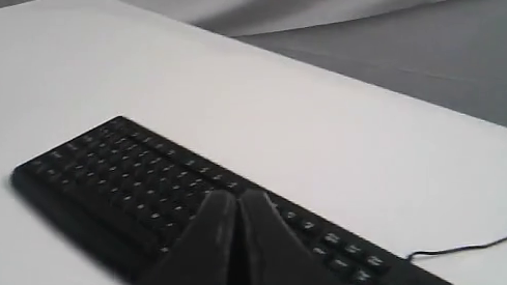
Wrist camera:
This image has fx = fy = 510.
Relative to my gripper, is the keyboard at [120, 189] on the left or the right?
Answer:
The keyboard lies to the gripper's left.
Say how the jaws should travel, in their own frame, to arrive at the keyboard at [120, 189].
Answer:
It's 10.0 cm left, 16.2 cm down and 32.6 cm forward in the gripper's frame.
